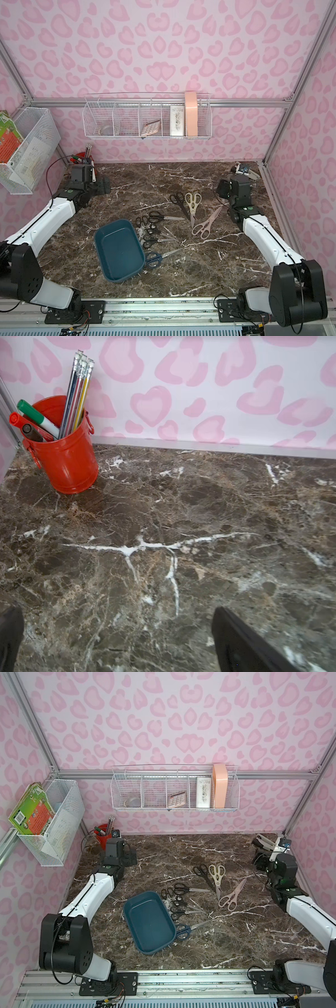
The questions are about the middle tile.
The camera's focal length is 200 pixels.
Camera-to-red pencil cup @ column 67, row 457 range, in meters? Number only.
0.264
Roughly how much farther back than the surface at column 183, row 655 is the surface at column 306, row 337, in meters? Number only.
0.065
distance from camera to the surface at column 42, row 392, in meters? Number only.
0.337
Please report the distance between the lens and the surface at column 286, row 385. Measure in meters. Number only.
0.361
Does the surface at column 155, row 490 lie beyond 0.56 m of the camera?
no
